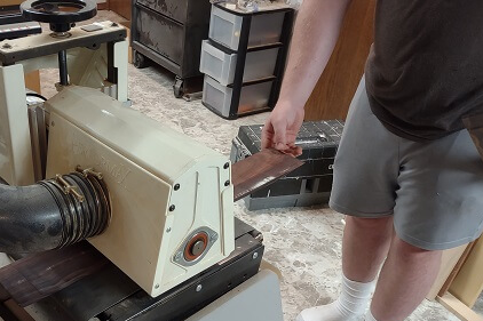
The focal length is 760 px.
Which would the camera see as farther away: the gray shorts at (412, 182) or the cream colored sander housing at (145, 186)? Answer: Given the gray shorts at (412, 182) and the cream colored sander housing at (145, 186), the farther one from the lens is the gray shorts.
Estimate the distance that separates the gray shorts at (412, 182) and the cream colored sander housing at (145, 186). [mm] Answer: A straight line from the gray shorts at (412, 182) to the cream colored sander housing at (145, 186) would be 777 millimeters long.
